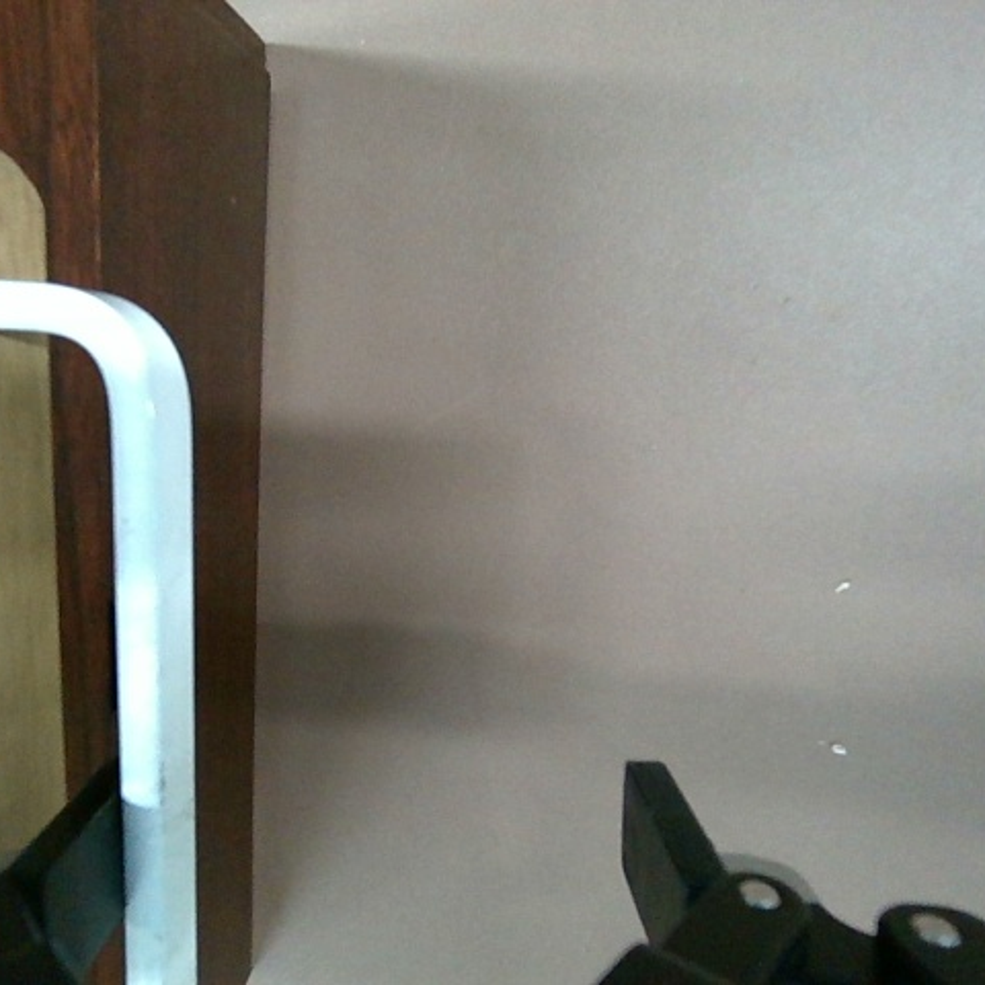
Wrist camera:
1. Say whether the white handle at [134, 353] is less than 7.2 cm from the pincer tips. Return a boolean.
False
